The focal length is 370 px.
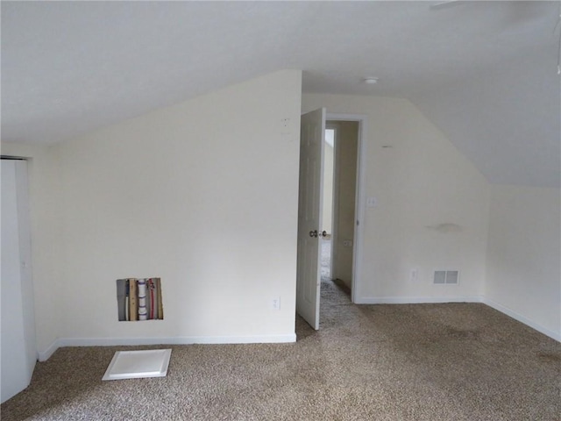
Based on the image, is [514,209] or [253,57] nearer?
[253,57]

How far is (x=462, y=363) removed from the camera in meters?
2.80

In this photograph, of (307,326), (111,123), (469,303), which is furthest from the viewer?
(469,303)

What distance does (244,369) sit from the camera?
2656mm

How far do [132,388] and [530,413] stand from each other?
8.09 feet

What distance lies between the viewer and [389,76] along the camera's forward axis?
3.06 m

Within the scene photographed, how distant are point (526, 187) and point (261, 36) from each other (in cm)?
304

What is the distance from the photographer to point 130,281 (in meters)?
2.97

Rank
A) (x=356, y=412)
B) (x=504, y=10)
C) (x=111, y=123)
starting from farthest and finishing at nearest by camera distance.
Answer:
(x=111, y=123) > (x=356, y=412) > (x=504, y=10)

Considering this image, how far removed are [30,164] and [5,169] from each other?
1.11ft

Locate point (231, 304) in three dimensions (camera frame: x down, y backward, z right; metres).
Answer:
(0.78, -3.08, -0.40)

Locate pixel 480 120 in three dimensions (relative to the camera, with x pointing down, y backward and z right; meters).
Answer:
(-0.80, -3.31, 1.79)

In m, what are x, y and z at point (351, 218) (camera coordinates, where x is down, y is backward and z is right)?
(0.10, -4.67, 0.89)

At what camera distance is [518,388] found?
249 centimetres

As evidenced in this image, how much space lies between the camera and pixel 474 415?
2.18 metres

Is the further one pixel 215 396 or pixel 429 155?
pixel 429 155

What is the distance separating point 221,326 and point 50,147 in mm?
1902

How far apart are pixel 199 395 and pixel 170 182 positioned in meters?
1.55

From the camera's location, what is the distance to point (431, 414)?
218cm

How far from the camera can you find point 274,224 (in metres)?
3.06

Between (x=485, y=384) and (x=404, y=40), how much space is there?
2316mm

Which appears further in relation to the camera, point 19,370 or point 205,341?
point 205,341

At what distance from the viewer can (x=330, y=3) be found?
1733 millimetres
